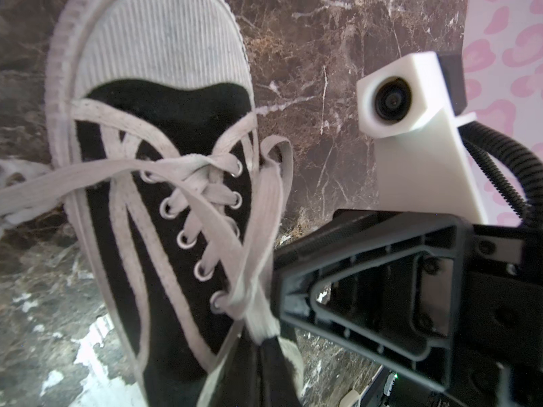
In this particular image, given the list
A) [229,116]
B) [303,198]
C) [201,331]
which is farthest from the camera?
[303,198]

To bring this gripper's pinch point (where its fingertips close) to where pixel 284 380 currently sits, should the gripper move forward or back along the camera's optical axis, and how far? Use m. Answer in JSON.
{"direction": "back", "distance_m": 0.029}

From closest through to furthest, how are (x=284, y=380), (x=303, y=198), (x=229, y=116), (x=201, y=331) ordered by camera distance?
(x=284, y=380) < (x=201, y=331) < (x=229, y=116) < (x=303, y=198)

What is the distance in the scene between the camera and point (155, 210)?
0.09 metres

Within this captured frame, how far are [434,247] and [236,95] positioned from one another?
108 millimetres

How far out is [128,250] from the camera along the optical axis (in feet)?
0.28

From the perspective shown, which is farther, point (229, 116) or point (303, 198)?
point (303, 198)

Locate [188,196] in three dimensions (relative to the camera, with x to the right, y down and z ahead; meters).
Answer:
(-0.034, -0.003, 0.090)

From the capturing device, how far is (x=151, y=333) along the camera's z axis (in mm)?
87

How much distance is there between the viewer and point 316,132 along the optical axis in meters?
0.21

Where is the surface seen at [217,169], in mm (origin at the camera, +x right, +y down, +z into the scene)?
(-25, -15, 103)

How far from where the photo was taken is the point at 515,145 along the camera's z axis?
10.3 cm

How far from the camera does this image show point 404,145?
0.419 feet

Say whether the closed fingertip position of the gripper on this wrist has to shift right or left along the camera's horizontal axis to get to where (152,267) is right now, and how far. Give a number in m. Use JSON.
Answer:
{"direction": "left", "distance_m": 0.040}

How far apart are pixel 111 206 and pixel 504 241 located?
0.16 meters

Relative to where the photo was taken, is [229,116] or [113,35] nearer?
[113,35]

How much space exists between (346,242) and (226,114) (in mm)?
78

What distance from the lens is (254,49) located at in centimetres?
16.0

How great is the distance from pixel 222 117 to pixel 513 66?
612 mm

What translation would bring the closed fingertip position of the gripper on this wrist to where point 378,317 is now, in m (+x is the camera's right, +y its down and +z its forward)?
(0.057, -0.001, 0.017)

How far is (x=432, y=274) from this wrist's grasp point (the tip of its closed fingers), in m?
0.08

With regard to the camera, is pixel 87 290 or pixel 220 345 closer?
pixel 220 345

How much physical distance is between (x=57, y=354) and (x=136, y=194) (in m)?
0.10

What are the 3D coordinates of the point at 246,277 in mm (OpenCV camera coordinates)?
(-9, 25, 81)

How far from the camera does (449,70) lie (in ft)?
0.38

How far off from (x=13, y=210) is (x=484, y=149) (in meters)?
0.22

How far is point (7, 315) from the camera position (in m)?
0.10
